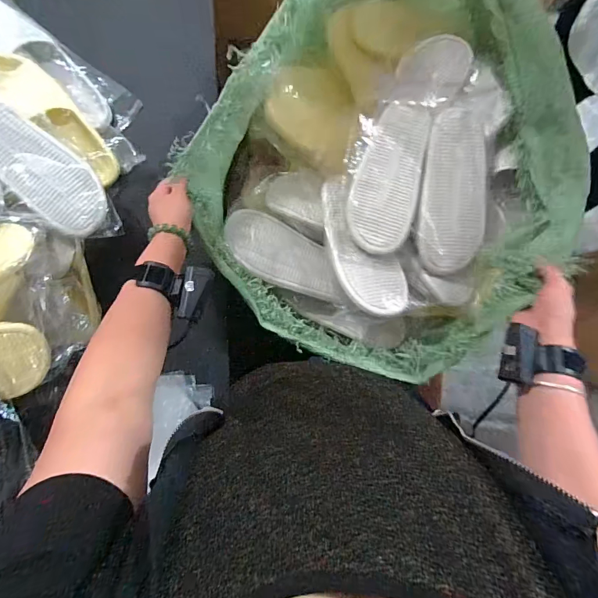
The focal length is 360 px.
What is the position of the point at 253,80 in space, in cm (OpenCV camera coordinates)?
(-6.7, -31.8, 50.2)

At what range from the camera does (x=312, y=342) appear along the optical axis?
1.990 feet

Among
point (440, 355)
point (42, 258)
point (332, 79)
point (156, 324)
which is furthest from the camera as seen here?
point (332, 79)

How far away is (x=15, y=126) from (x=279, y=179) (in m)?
0.427

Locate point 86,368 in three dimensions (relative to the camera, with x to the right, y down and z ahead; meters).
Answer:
(-0.214, 0.068, 0.351)

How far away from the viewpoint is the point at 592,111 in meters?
1.383

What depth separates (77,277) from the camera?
23.71 inches

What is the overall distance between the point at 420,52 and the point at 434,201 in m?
0.271

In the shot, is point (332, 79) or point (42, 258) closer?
point (42, 258)

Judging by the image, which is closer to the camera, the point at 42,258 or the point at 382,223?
the point at 42,258

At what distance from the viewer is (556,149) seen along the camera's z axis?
0.584 metres

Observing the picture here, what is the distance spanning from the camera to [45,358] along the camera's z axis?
482 mm

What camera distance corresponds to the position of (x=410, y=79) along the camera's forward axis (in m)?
0.613

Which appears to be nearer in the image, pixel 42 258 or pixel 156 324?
pixel 156 324

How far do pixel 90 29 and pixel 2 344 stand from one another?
0.648m

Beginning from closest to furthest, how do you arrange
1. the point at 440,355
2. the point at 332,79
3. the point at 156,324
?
the point at 156,324, the point at 440,355, the point at 332,79

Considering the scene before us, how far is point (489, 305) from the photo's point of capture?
21.69 inches

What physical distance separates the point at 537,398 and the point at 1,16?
1.014m

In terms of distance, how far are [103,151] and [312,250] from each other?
1.380ft

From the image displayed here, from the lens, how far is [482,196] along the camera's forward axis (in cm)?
61.3

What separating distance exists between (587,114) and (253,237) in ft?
4.957

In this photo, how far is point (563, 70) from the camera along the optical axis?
536mm

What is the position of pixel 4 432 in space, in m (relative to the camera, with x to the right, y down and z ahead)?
(-0.418, 0.187, 0.490)
